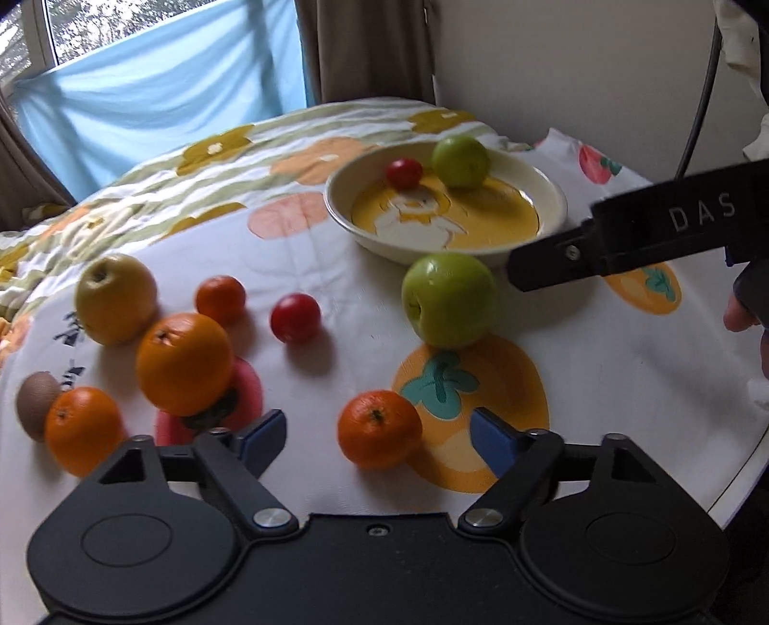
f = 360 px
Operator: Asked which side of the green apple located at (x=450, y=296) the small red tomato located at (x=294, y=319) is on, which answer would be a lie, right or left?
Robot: right
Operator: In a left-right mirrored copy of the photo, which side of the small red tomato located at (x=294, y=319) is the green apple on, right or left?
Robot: left
